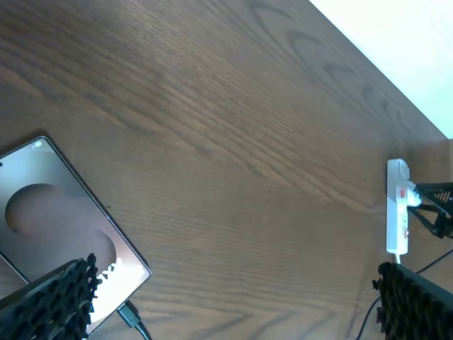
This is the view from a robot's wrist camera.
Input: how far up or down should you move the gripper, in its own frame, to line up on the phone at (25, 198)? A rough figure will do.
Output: 6cm down
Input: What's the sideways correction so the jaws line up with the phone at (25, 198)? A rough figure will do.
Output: 17cm to the left
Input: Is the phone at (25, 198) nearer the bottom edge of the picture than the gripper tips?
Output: no
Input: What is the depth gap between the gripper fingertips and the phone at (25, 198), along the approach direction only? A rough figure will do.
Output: 14cm
